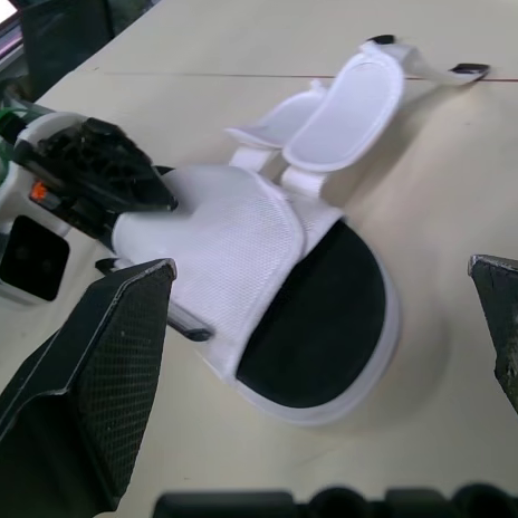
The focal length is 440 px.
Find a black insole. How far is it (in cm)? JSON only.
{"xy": [315, 339], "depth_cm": 19.4}
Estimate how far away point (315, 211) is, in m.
0.22
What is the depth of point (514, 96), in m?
0.27
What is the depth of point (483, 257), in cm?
9.9
